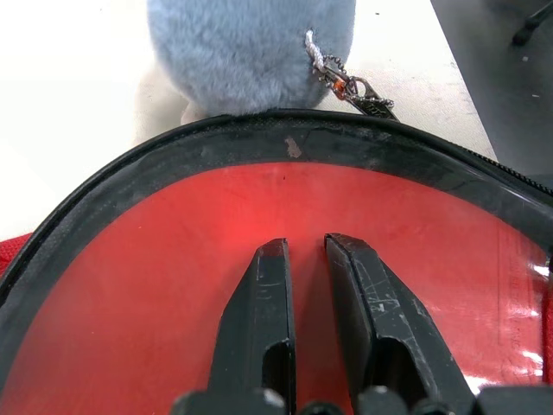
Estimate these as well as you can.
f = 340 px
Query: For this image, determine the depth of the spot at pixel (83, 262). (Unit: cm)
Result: 10.7 cm.
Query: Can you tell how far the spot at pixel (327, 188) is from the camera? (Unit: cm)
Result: 11.6 cm.
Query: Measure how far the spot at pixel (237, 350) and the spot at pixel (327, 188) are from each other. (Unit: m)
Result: 0.069 m.
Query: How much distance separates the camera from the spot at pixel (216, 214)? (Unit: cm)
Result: 11.3 cm.
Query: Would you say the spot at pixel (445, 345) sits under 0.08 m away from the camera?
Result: Yes.
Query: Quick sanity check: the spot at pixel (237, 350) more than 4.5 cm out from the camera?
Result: Yes.
